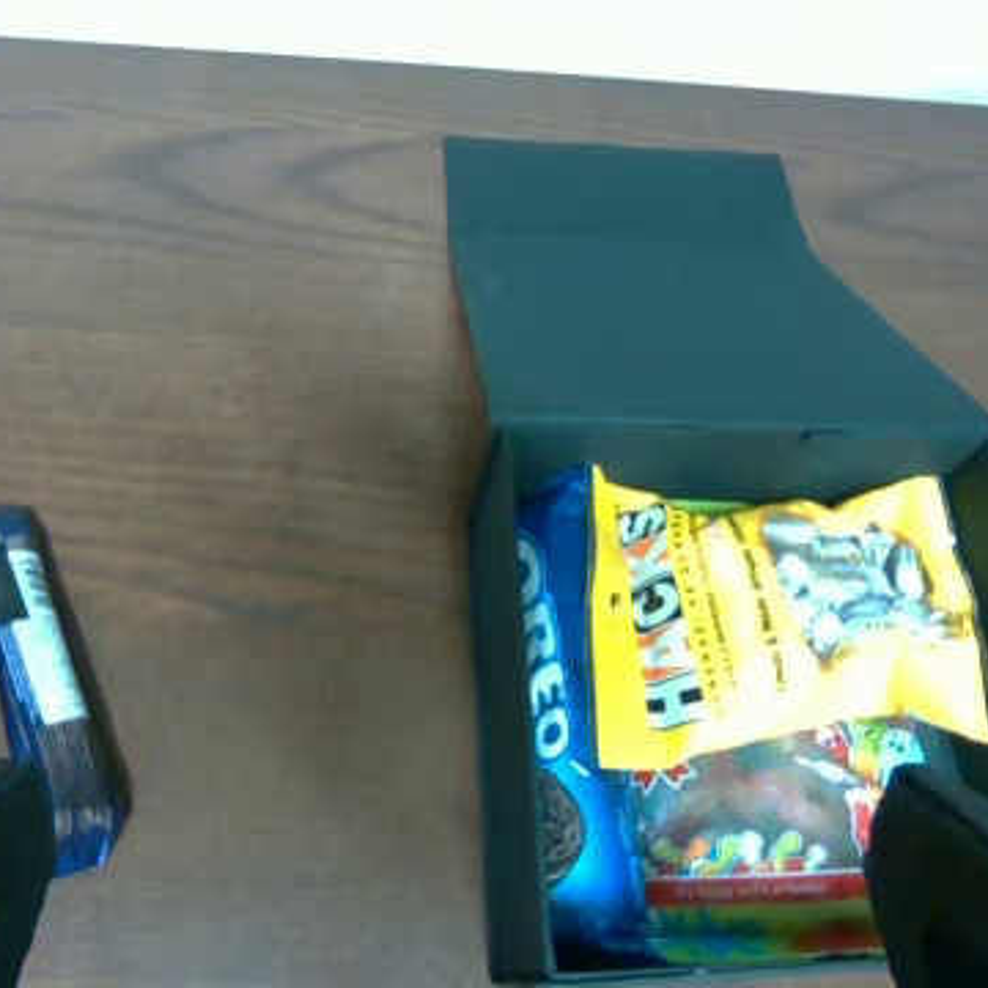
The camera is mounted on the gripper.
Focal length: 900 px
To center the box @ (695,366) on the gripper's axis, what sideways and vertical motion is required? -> right: 99 mm and down: 41 mm
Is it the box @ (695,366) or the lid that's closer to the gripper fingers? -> box
